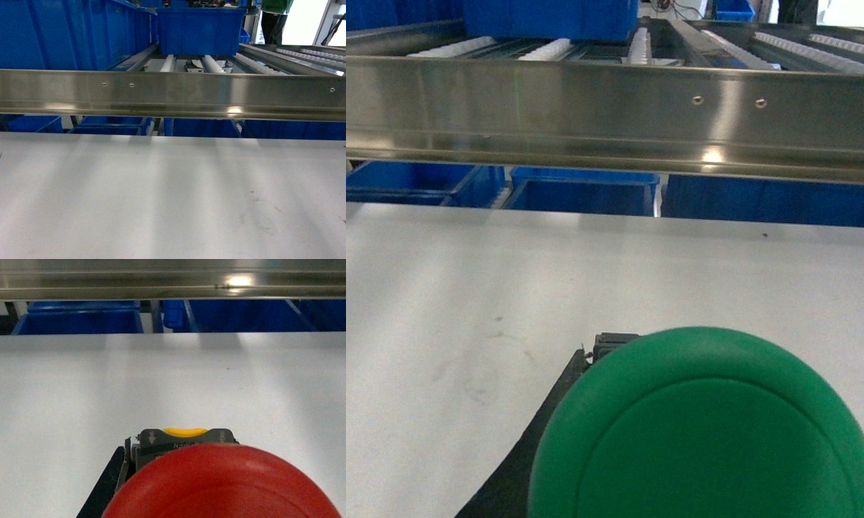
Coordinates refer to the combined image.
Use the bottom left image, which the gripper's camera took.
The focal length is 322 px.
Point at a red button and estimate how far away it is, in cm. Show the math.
Location: (224, 511)
Edges: (107, 507), (334, 507)
Size in pixels = 334 − 107 = 227 px
Real size ≈ 4.6 cm
Depth = focal length × real size ÷ size in pixels = 322 × 4.6 ÷ 227 = 6.5 cm
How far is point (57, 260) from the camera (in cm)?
32.7
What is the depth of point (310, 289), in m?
0.369
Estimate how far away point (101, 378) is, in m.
0.395
